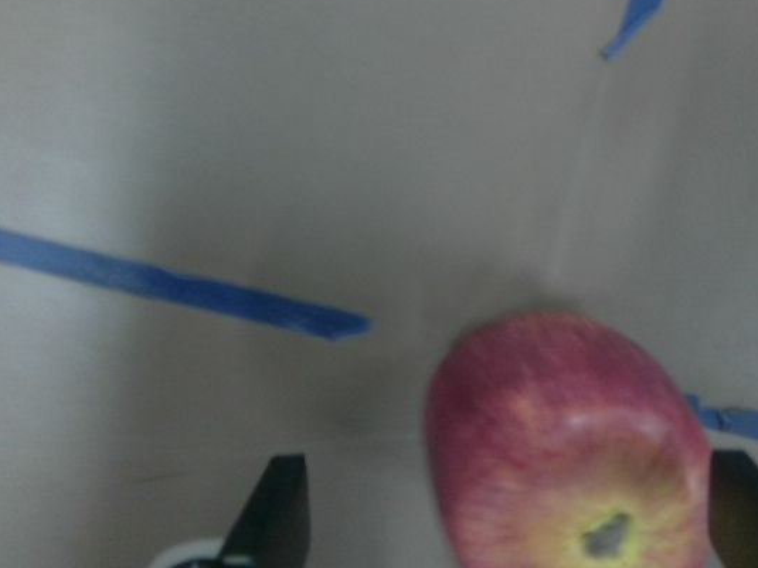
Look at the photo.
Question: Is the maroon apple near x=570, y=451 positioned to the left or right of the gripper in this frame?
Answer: Right

